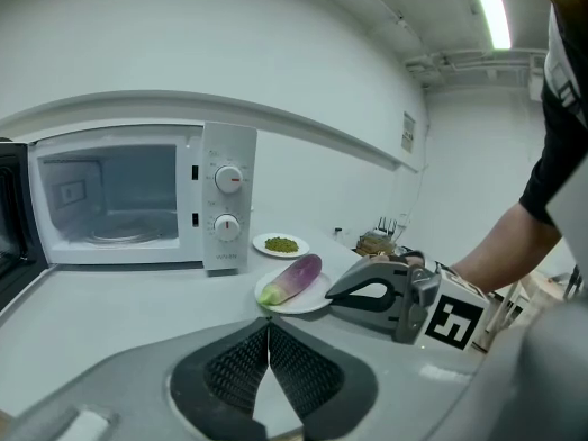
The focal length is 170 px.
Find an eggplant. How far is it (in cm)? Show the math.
Position in the image: (294, 276)
Opposite edges: (284, 271), (301, 292)
Size in pixels = √((301 - 284)² + (292 - 271)²) = 27 px
True size ≈ 4.1 cm
Depth = focal length × true size / size in pixels = 170 × 4.1 / 27 = 25.8 cm
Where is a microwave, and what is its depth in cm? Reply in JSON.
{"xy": [127, 203], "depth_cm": 43.9}
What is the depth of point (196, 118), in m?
1.061
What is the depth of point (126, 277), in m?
0.253
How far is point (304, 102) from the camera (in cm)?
119.8
